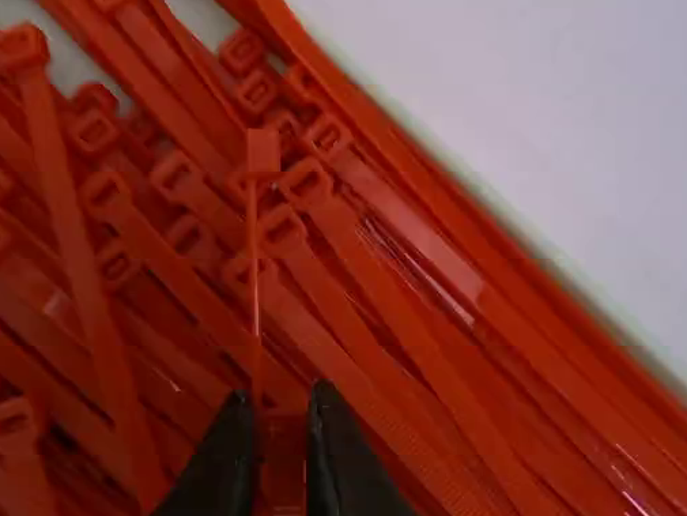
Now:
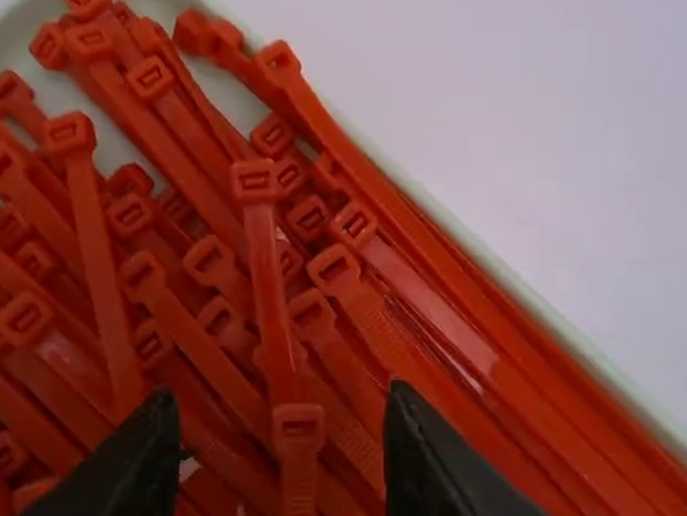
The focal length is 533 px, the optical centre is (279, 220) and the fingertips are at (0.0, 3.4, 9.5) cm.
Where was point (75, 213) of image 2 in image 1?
[31, 130]
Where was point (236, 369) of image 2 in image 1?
[207, 288]
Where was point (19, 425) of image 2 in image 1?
out of view
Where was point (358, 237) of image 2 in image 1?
[330, 151]
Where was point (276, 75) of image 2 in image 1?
out of view
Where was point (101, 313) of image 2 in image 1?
[62, 235]
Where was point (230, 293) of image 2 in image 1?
[200, 210]
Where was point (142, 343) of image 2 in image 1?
[109, 262]
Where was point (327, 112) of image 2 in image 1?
[297, 20]
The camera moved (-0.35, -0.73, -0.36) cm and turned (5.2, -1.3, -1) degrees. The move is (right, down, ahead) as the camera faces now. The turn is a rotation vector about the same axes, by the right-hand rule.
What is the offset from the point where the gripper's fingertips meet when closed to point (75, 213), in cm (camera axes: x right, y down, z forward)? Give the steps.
Same point in image 1: (31, 130)
Lens distortion: small
With the camera's turn undone = (31, 130) rotated by (-5.2, 1.3, 1) degrees = (49, 176)
Disparity in y = 176 - 213 = -37 px
Pixels from centre = 176 - 220 = -44 px
Depth = (focal length * move down - pixels from centre * move ahead) / disparity = (533 * (-0.73) - (-44) * (-0.36)) / (-37) = (-389.09 - 15.84) / (-37) = -404.93 / (-37) = 10.9 cm
Right of the camera = (x - centre x) * depth / focal length = (75 - 279) * 10.9 / 533 = -4.2 cm
Down from the camera = (y - centre y) * depth / focal length = (213 - 220) * 10.9 / 533 = -0.1 cm
From the fingertips = (right, down, depth) - fingertips = (-4.2, -0.1, 10.9) - (0.0, 3.4, 9.5) = (-4.2, -3.5, 1.4) cm
Between the fingers? no
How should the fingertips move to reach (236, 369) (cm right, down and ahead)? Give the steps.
Same point in image 1: (207, 288)
Lens distortion: small
With the camera's turn undone = (207, 288) rotated by (-5.2, 1.3, 1) degrees = (217, 336)
Disparity in y = 336 - 369 = -33 px
Pixels from centre = 336 - 220 = 116 px
Depth = (focal length * move down - pixels from centre * move ahead) / disparity = (533 * (-0.73) - 116 * (-0.36)) / (-33) = (-389.09 - (-41.76)) / (-33) = -347.33 / (-33) = 10.5 cm
Right of the camera = (x - centre x) * depth / focal length = (236 - 279) * 10.5 / 533 = -0.8 cm
Down from the camera = (y - centre y) * depth / focal length = (369 - 220) * 10.5 / 533 = 2.9 cm
From the fingertips = (right, down, depth) - fingertips = (-0.8, 2.9, 10.5) - (0.0, 3.4, 9.5) = (-0.8, -0.5, 1.0) cm
Between the fingers? maybe
